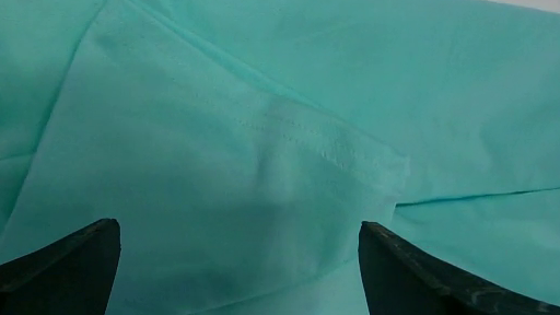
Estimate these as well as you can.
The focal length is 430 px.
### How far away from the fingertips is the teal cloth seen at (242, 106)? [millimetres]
74 millimetres

